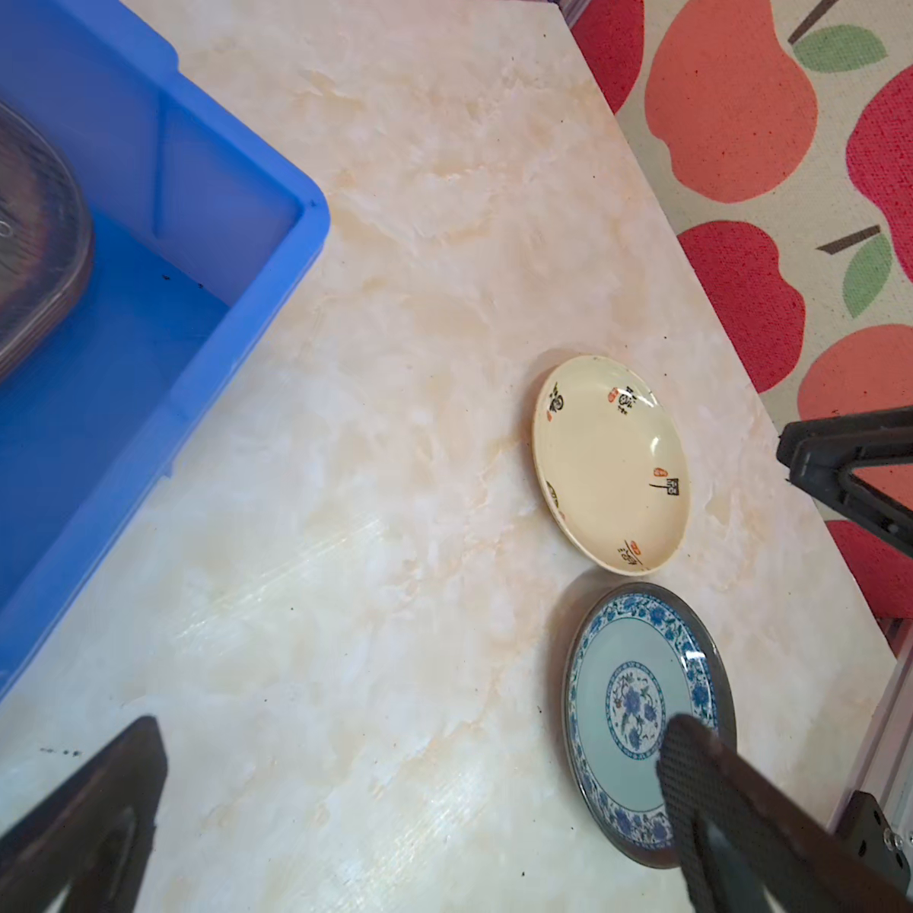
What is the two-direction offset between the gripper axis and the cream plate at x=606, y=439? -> 14.9 centimeters right, then 8.1 centimeters down
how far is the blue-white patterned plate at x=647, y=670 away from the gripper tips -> 30.9 centimeters
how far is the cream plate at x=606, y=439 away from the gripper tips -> 33.3 centimeters
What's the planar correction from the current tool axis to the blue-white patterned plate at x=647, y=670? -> 15.9 centimeters right, then 19.3 centimeters down
